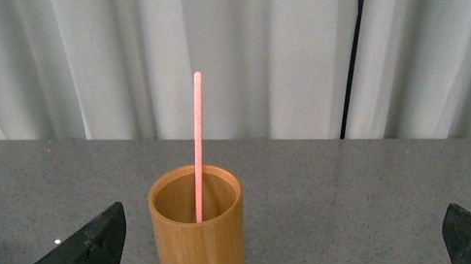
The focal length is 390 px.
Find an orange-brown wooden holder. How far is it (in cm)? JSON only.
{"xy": [202, 255], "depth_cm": 31.8}
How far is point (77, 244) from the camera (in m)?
0.081
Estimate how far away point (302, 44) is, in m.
0.565
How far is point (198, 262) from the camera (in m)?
0.321
